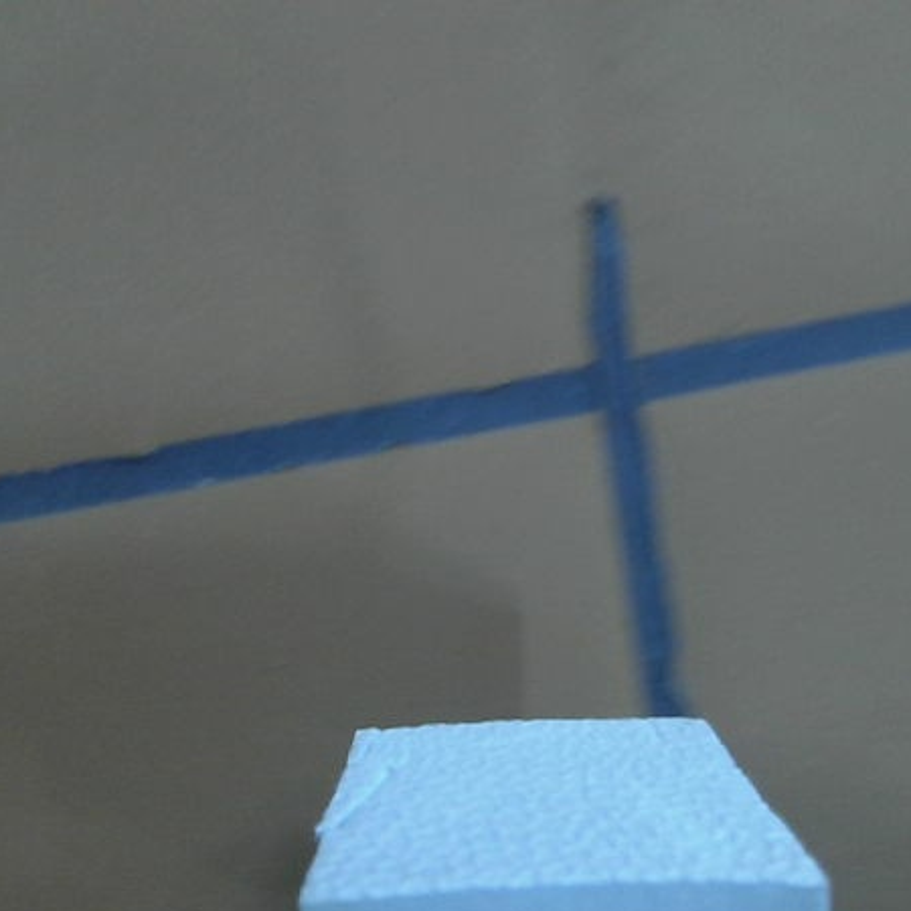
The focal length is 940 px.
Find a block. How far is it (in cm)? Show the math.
Pixel: (555, 845)
Opposite edges: (318, 845), (800, 845)
Size in the image = 800 - 318 = 482 px
Real size ~ 7.0 cm
Depth = focal length * real size / size in the image = 940 * 7.0 / 482 = 13.7 cm
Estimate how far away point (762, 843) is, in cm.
13.5
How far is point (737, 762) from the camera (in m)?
0.202
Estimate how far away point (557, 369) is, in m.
0.197
